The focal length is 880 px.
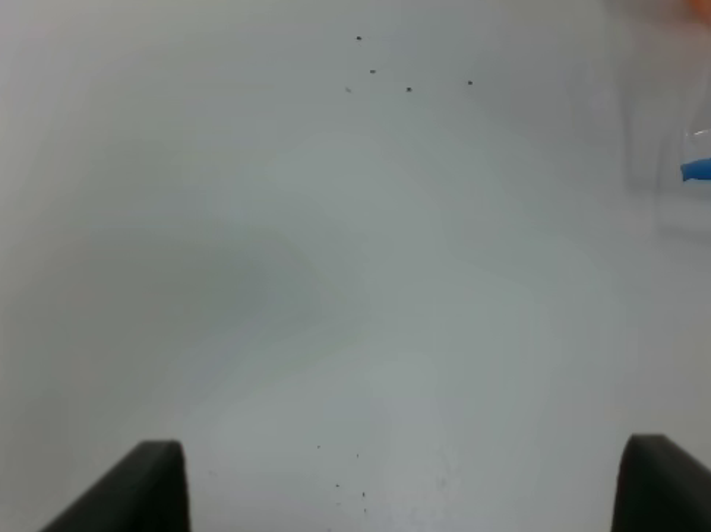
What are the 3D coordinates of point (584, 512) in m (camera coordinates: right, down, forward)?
(0.094, 0.101, 0.362)

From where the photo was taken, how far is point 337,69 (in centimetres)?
48.7

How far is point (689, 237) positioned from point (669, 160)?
0.05m

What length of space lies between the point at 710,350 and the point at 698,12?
222 millimetres

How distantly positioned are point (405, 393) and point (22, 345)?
16.9 cm

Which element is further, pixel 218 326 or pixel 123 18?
pixel 123 18

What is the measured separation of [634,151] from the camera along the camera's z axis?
18.23 inches

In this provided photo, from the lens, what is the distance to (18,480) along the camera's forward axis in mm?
363

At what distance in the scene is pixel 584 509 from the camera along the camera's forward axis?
0.36 m

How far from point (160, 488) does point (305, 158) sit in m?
0.36

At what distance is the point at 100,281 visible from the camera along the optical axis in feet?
1.36

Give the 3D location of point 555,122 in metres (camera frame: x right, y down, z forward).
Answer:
(0.106, -0.077, 0.472)

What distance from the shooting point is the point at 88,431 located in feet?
1.23

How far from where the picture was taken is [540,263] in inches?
16.73

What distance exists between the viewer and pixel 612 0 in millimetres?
521

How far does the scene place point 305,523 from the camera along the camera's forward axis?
0.36 metres

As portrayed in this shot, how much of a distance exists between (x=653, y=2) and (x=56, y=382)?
38.9 cm

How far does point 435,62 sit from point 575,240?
0.13m

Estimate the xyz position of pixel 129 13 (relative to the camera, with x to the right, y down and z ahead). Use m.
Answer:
(-0.126, -0.140, 0.504)

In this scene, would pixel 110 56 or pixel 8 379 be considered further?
pixel 110 56
